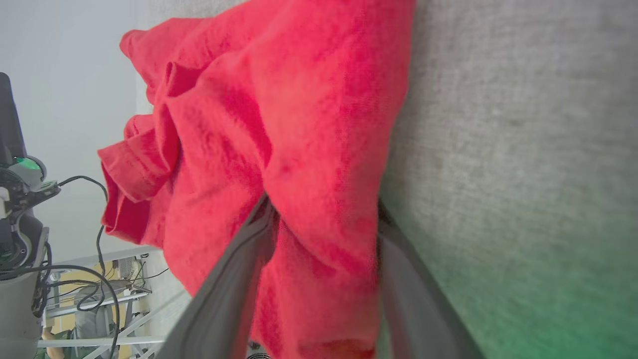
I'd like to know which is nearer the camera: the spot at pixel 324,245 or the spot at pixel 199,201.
The spot at pixel 324,245, by the look of it.
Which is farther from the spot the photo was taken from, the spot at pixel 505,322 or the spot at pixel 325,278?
The farther one is the spot at pixel 325,278.
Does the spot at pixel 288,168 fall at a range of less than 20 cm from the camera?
yep
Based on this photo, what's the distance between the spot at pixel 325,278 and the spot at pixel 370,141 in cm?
Estimated: 5 cm.
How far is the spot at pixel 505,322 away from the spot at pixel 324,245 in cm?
Estimated: 5 cm.
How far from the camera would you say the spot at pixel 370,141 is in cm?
I'd say 7 cm.
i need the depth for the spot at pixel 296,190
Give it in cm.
About 8 cm.
